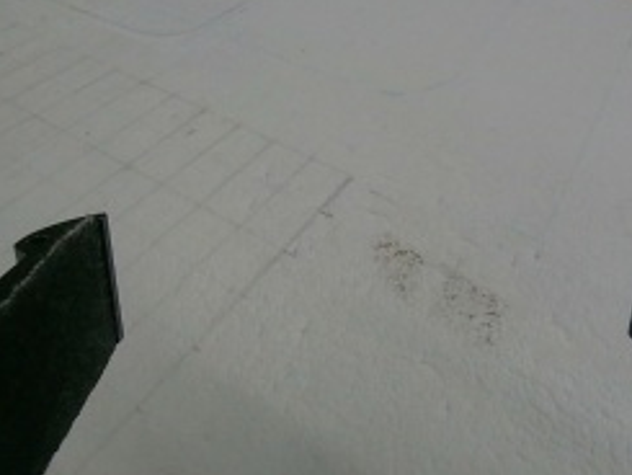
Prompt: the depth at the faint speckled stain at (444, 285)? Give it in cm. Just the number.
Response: 19.3

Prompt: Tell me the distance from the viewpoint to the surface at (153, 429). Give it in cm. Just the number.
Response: 15.5

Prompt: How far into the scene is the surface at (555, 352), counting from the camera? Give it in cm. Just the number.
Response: 17.6

